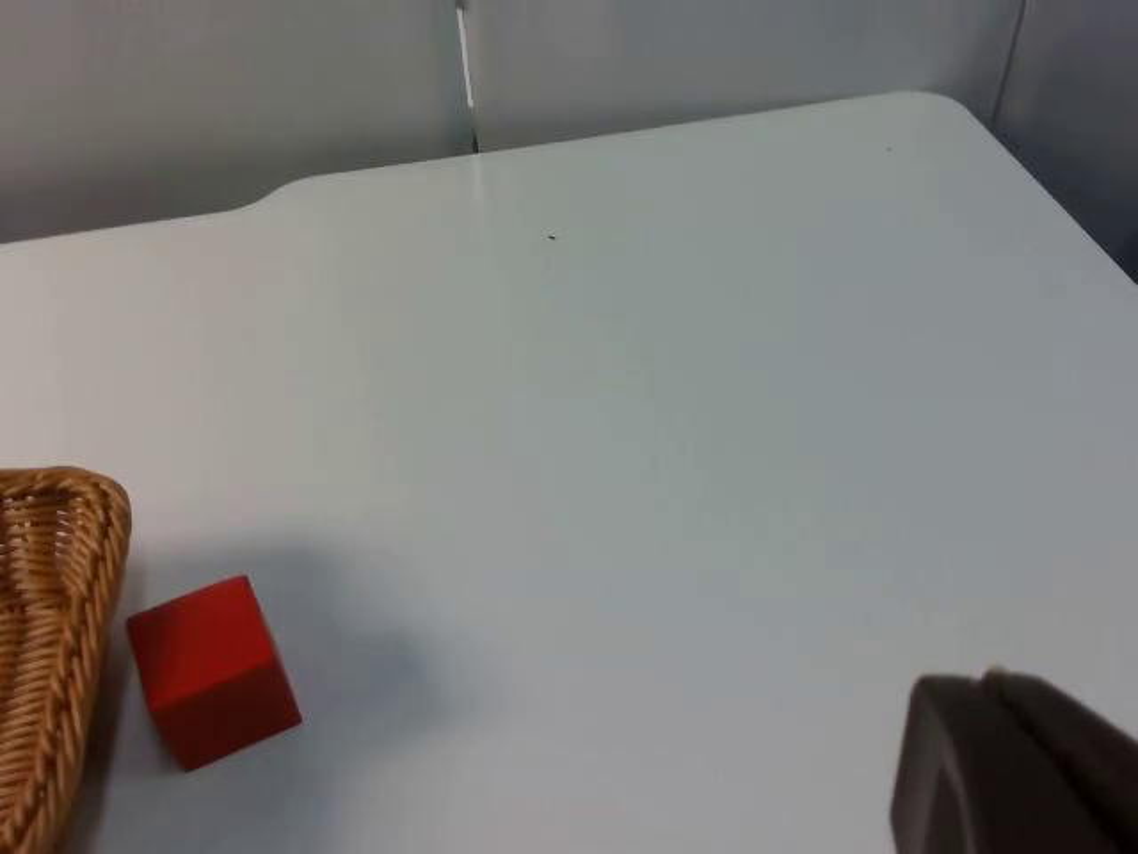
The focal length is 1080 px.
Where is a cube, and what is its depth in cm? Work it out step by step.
Pixel: (210, 673)
Endpoints: (180, 598), (241, 750)
Size in the image = √((241 - 180)² + (750 - 598)²) = 164 px
True size ≈ 6.7 cm
Depth = focal length · true size / size in the image = 1080 · 6.7 / 164 = 44.1 cm
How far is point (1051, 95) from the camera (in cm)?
85.6
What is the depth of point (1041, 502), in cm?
52.7
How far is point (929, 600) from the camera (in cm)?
48.8
